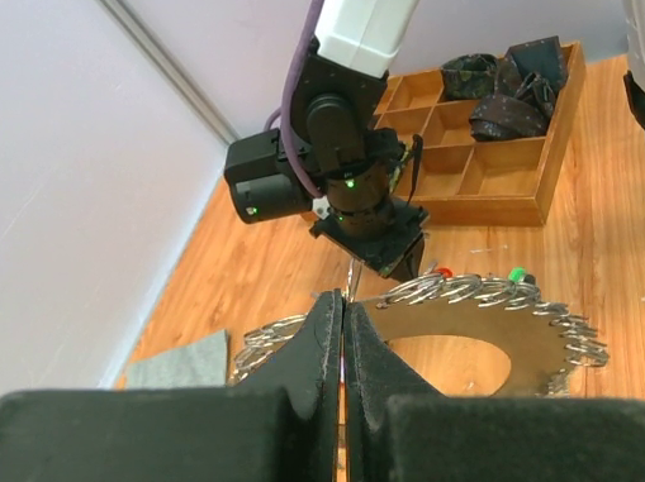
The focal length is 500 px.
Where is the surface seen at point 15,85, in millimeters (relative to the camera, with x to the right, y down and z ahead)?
(-425, -216, 702)

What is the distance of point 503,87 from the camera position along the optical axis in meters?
0.58

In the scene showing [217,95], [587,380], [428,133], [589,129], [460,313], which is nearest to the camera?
[460,313]

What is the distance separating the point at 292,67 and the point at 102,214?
0.56 metres

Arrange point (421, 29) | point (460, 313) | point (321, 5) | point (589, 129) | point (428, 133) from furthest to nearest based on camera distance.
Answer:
1. point (421, 29)
2. point (428, 133)
3. point (589, 129)
4. point (321, 5)
5. point (460, 313)

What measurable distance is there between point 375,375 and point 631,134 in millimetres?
581

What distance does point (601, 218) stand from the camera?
0.49m

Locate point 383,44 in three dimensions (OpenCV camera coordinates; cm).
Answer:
(4.0, -12.7, 31.9)

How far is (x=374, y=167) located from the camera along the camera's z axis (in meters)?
0.39

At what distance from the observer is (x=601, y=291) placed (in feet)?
1.47

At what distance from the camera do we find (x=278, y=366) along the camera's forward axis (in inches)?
3.55

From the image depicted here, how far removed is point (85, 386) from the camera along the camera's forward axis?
734 millimetres

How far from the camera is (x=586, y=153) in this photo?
553mm

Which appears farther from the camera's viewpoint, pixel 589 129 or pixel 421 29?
pixel 421 29

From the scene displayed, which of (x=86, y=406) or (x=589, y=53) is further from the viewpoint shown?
(x=589, y=53)

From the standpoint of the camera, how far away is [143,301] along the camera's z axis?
0.83 meters

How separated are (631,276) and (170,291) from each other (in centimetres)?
65.9

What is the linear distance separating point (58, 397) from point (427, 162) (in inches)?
25.21

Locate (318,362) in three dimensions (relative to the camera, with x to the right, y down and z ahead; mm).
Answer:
(-1, 23, 92)

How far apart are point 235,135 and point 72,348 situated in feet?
1.68

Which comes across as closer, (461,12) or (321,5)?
(321,5)

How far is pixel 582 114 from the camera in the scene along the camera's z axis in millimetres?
593

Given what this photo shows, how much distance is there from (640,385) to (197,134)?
83.7 cm
